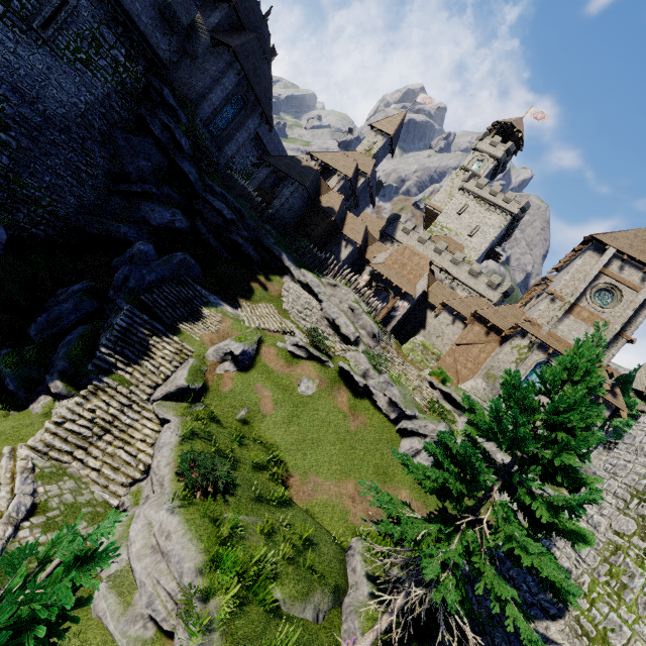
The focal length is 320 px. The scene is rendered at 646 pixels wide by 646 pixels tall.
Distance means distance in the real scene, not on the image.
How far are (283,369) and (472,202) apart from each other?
168 feet

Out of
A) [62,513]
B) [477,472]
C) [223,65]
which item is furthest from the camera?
[223,65]

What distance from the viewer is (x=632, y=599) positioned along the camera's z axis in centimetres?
730

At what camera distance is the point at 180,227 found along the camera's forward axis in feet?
78.0

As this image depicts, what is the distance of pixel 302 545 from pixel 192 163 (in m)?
25.3

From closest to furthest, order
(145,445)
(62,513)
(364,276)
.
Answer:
1. (62,513)
2. (145,445)
3. (364,276)

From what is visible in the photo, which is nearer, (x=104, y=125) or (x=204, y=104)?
(x=104, y=125)

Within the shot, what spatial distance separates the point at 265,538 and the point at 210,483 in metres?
2.36

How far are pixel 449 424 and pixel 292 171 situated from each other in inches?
1123

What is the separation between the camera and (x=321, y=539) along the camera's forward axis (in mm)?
11609

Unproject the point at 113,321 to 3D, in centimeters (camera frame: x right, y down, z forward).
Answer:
(-1059, -8, 1633)

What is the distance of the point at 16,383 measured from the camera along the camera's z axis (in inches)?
522

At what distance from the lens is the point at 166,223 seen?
23.0m

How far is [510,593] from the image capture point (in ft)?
21.5

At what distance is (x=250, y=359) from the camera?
18.6m

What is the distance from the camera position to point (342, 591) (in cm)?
999

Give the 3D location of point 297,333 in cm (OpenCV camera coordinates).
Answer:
(-192, 79, 2416)

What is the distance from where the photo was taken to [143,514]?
9.20 meters

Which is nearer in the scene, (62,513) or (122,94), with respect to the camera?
(62,513)

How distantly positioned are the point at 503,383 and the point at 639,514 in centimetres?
492

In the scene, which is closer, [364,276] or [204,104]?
[204,104]

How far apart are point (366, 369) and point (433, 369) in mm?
11921

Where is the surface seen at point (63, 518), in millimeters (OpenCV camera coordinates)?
(-7632, 5735, 9484)
